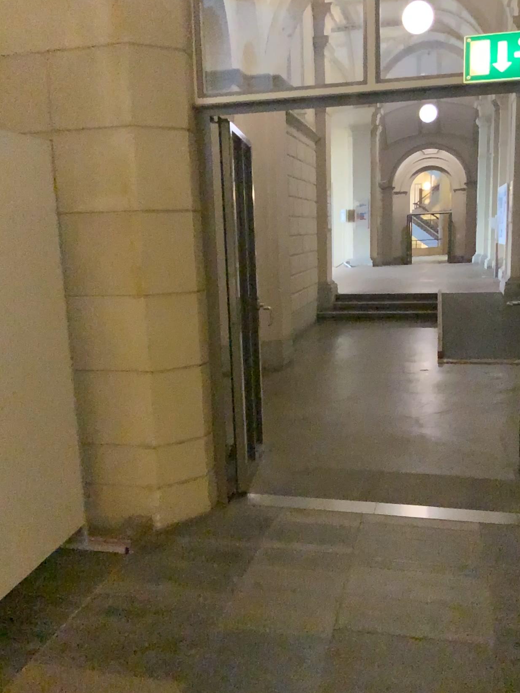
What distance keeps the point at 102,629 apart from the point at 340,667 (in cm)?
94

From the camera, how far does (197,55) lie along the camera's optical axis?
3463 mm

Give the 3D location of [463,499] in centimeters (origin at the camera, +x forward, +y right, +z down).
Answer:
(372, 113, 85)

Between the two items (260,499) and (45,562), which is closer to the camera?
(45,562)

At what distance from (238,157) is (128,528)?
7.12 ft

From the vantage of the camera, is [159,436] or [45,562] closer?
[45,562]

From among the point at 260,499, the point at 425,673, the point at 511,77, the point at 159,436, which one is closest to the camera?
the point at 425,673

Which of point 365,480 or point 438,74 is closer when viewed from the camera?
point 438,74

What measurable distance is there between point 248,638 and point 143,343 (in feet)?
4.97

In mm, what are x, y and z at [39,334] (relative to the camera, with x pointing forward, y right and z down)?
(2875, -928, -49)

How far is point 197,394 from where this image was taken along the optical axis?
362 cm

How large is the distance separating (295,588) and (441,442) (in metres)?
2.14

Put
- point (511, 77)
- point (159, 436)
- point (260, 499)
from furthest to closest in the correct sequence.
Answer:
point (260, 499), point (159, 436), point (511, 77)

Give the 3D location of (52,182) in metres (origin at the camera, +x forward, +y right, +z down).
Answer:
(3.26, -0.99, -0.78)

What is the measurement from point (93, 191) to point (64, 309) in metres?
0.59

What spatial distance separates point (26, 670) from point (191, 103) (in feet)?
8.62

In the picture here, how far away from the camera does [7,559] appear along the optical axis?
2.67 metres

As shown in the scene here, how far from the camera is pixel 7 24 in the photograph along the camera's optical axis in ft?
10.9

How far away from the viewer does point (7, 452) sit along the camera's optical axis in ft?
8.75

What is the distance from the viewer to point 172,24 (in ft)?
10.7

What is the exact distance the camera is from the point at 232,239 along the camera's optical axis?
3.94 m

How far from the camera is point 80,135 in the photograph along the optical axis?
131 inches

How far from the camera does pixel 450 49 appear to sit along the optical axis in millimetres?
3181
